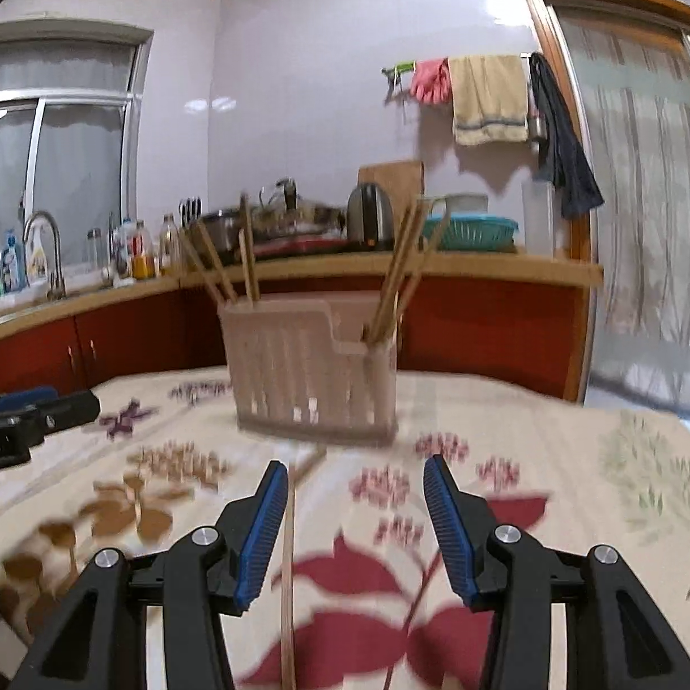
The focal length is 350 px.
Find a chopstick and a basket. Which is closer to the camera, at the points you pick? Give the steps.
Chopstick: at (286, 655), depth ≈ 14.0 cm
Basket: at (305, 377), depth ≈ 33.3 cm
Comparison: 14.0 < 33.3
Closer to the camera: chopstick
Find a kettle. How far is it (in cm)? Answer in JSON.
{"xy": [368, 203], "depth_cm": 89.2}
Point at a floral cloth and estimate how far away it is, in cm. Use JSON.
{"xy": [387, 645], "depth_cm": 14.6}
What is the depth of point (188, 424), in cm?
41.3
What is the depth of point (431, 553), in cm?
21.2
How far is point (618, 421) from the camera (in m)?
0.346
